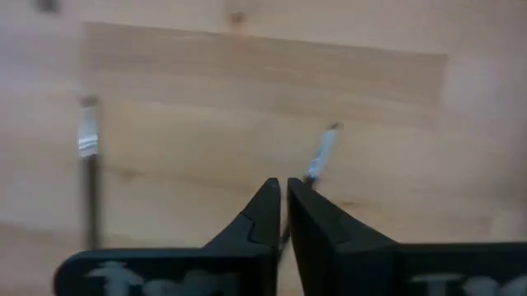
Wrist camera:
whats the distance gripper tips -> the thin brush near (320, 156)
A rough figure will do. 6 cm.
